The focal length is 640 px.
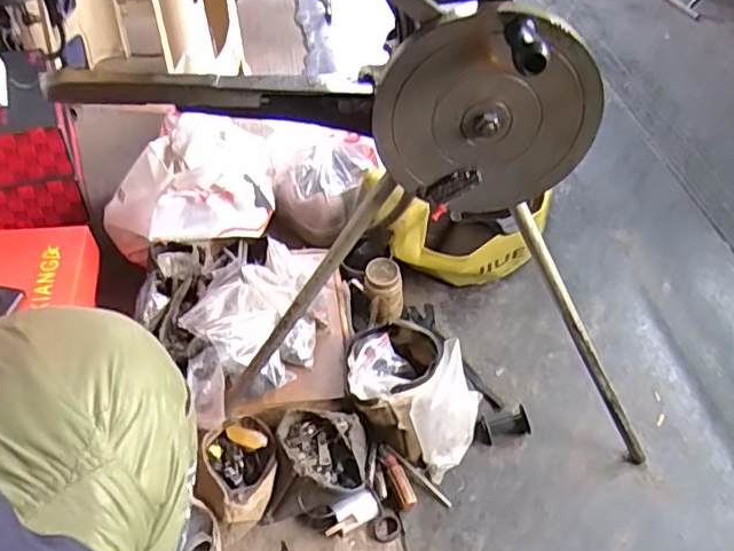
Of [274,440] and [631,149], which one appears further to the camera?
[631,149]

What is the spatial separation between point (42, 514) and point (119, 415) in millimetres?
54

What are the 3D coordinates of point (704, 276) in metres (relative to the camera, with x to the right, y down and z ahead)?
(0.492, 0.002, 0.933)

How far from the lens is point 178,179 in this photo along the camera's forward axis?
0.805 m

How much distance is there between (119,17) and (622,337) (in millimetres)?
1038

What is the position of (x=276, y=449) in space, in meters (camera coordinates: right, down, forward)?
(-0.094, 0.182, 0.671)

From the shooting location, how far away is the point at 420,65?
44.1 centimetres

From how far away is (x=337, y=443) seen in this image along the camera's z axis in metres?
0.698

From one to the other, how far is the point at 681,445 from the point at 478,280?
32.1cm

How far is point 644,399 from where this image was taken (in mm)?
799

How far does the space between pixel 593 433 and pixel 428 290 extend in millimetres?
285

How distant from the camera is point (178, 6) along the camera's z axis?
995 mm

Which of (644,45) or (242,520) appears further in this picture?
(644,45)

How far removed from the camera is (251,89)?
0.490 m

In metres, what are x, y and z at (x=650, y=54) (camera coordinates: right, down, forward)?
(0.574, -0.446, 1.297)

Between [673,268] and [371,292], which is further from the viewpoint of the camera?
[673,268]

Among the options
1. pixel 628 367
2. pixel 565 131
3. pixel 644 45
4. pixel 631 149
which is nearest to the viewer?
pixel 565 131

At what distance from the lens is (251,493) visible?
2.144 ft

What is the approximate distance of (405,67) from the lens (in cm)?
44.0

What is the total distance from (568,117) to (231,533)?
52.0 cm

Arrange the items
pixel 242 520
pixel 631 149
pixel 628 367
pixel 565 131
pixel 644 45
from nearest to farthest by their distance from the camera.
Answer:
pixel 565 131, pixel 242 520, pixel 628 367, pixel 631 149, pixel 644 45

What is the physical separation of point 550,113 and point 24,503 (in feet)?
1.316

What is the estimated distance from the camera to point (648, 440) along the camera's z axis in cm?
76.4
